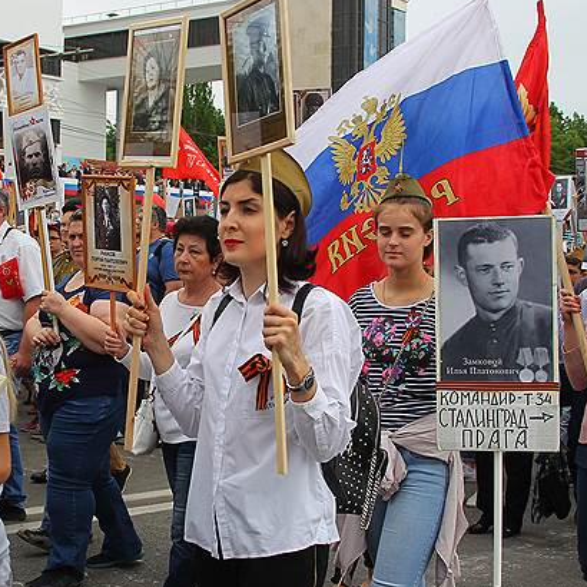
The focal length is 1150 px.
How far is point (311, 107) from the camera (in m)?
9.609
